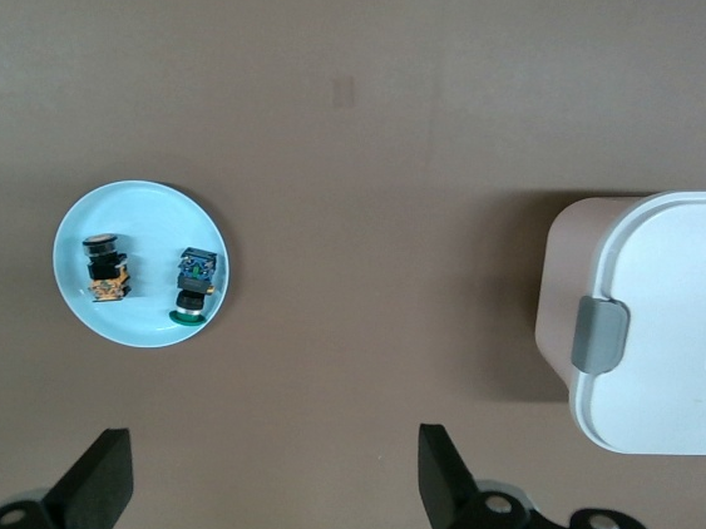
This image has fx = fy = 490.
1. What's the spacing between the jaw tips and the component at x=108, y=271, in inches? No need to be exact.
15 in
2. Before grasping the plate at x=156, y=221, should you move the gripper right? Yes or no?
no
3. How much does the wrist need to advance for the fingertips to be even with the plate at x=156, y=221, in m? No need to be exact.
0.36 m
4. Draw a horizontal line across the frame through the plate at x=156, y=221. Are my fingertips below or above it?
below
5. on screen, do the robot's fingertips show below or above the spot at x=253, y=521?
above
